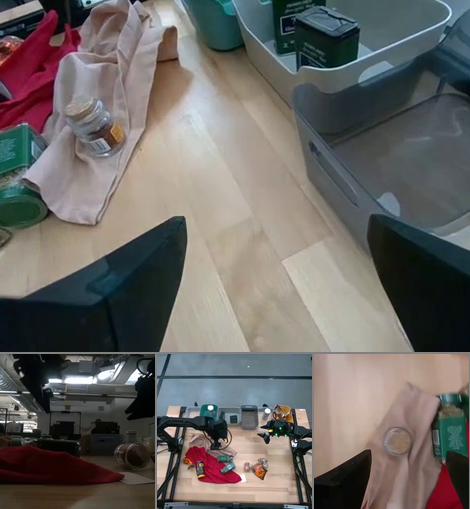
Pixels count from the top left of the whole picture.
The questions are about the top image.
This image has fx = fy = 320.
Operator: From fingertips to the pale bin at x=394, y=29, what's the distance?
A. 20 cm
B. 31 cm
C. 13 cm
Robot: B
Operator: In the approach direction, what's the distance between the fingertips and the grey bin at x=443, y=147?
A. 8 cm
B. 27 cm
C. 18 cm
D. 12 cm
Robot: C
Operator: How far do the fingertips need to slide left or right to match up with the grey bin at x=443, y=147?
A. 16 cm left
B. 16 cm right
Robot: B
